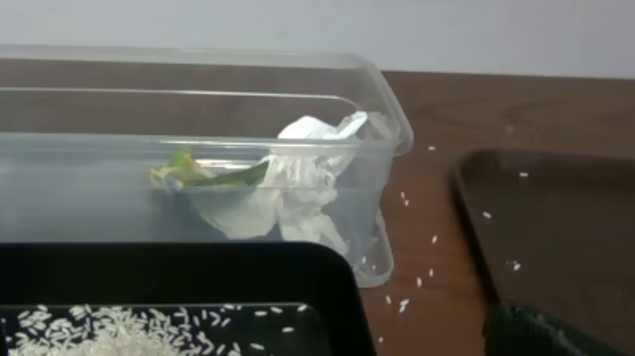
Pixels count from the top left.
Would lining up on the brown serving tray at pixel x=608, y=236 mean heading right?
yes
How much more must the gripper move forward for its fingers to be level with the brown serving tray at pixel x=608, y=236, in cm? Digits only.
23.0
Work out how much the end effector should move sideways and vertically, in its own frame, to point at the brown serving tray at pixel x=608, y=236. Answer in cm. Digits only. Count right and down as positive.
26.1, 14.6
